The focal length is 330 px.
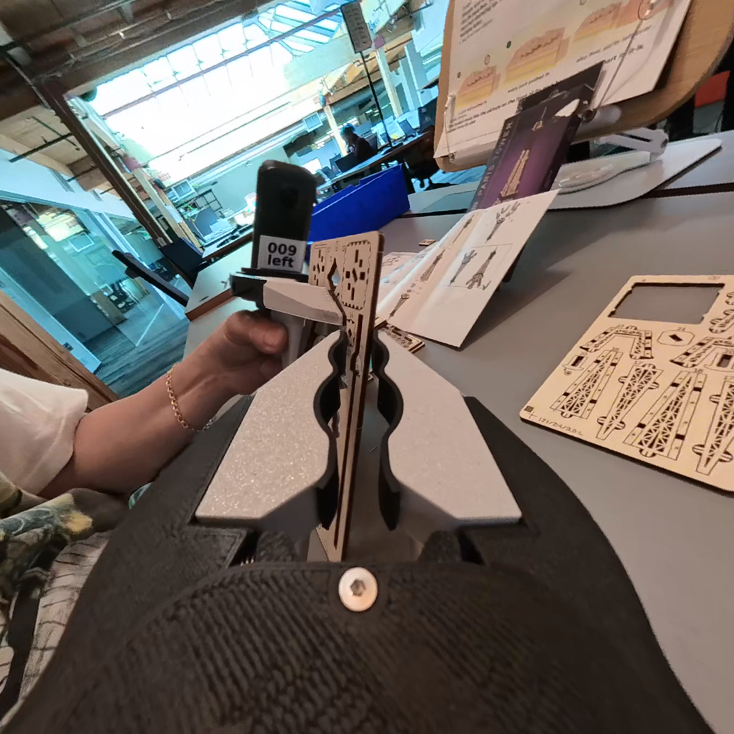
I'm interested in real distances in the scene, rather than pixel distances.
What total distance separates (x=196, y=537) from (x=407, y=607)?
39mm

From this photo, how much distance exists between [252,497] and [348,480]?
0.084 meters

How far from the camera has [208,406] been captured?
309 mm

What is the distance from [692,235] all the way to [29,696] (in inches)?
16.42

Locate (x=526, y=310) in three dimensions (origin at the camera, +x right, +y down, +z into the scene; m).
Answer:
(0.137, -0.050, 0.286)

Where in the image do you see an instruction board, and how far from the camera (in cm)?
[559,35], 33.1 cm

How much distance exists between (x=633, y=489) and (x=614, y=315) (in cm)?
14.1

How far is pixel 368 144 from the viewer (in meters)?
3.870

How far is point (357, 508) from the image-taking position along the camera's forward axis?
0.657ft

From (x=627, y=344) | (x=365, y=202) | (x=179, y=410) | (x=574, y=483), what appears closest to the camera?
(x=574, y=483)

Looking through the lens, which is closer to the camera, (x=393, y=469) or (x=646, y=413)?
(x=393, y=469)

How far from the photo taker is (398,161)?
3385 millimetres

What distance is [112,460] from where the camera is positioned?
1.088 ft

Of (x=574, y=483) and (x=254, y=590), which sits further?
(x=574, y=483)

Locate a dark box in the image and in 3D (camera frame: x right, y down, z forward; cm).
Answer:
(529, 149), at (16.2, -21.9, 32.8)

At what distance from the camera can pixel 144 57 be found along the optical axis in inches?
153.16

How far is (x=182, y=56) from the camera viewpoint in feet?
15.776

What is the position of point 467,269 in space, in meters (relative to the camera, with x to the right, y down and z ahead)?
(0.097, -0.097, 0.323)

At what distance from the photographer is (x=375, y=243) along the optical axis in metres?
0.126

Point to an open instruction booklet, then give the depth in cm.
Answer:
[466, 275], 31.9 cm
